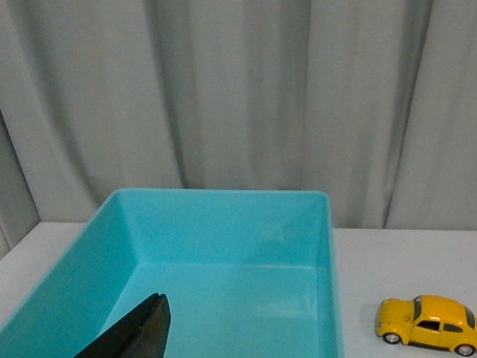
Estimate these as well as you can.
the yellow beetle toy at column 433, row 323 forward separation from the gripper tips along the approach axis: 21.0 centimetres
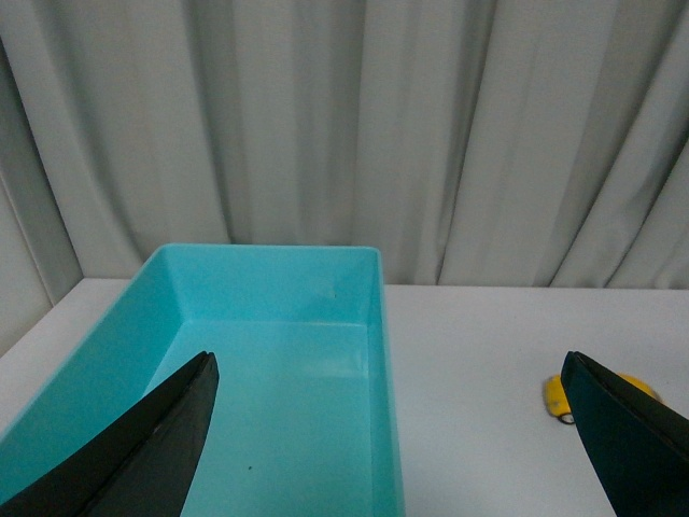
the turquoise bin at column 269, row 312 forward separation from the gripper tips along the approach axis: 32.7 centimetres
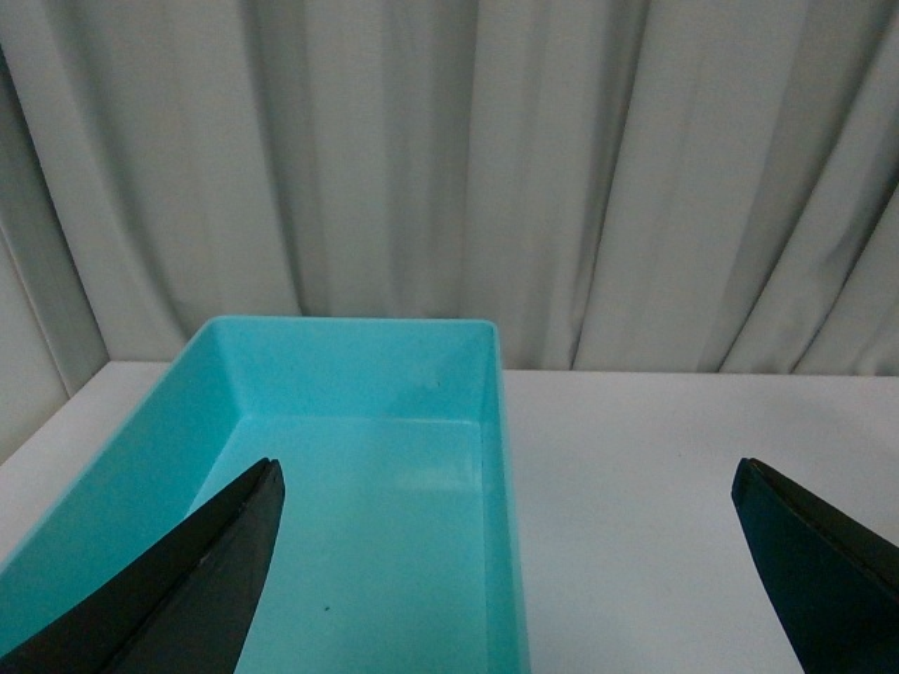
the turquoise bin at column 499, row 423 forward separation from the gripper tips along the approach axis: 20.2 centimetres
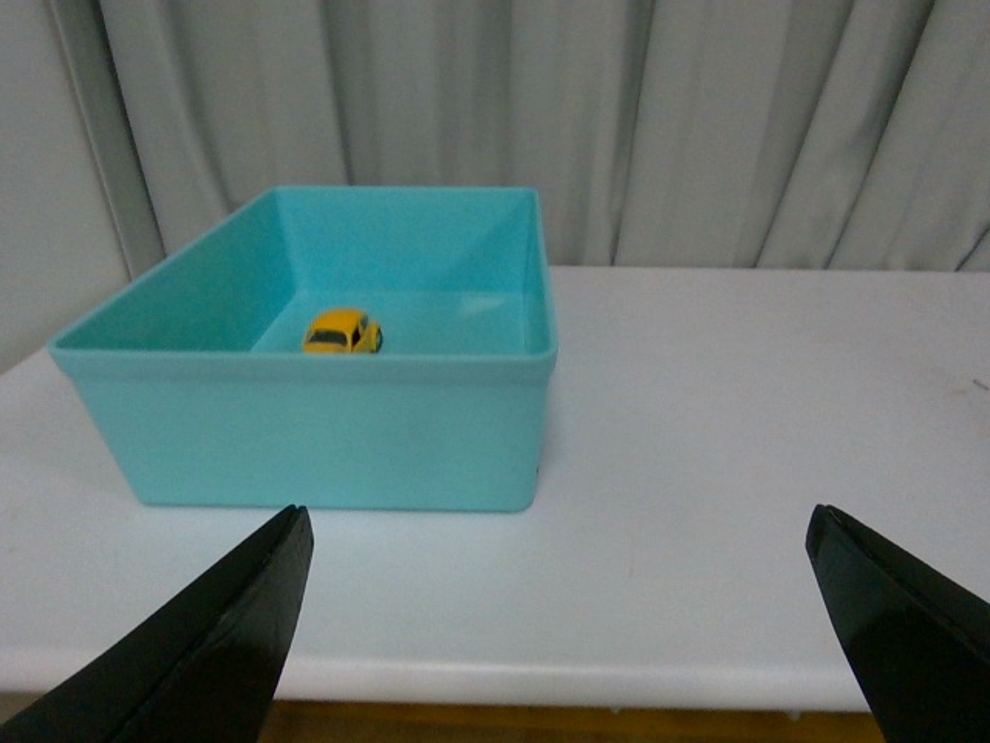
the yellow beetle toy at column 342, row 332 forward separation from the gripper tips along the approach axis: 35.1 centimetres
